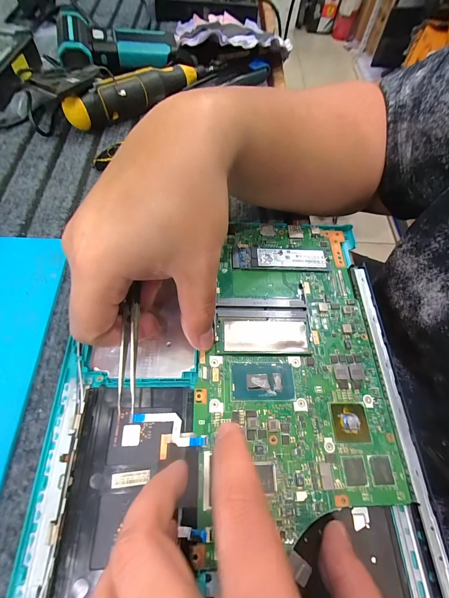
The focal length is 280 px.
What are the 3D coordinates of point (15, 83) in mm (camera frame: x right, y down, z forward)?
(-225, -233, 314)

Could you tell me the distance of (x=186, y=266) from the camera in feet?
0.519

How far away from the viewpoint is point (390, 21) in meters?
1.643

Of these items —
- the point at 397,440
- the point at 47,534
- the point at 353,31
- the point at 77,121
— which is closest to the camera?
the point at 47,534

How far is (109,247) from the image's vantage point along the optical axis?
0.140 m

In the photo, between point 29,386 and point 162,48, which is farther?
point 162,48

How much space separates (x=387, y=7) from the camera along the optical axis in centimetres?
175.2

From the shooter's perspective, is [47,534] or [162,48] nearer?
[47,534]

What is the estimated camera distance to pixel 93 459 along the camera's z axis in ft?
0.557

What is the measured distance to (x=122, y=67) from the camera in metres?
0.373

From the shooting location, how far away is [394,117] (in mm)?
239

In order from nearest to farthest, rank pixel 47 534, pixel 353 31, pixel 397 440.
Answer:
pixel 47 534, pixel 397 440, pixel 353 31

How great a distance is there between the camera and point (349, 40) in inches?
82.45

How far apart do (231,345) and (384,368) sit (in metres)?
0.111

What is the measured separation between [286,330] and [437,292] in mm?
121

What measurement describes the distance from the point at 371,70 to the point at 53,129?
2166mm

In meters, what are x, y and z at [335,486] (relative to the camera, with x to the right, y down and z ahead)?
(0.066, 0.111, 0.166)

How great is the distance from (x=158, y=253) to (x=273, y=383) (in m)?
0.114

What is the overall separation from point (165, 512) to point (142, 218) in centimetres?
13.2

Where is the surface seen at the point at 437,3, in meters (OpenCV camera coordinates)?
(1.065, -1.481, 1.436)

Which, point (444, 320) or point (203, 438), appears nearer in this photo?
point (203, 438)

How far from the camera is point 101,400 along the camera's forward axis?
0.611 ft

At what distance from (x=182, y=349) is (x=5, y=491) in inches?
5.06
